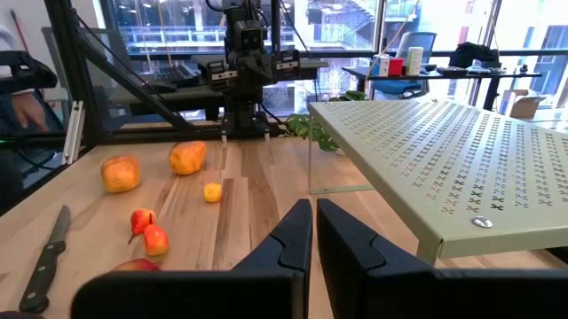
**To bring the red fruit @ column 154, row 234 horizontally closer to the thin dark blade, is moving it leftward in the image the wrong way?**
no

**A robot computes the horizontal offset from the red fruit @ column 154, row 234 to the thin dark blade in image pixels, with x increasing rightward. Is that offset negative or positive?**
negative

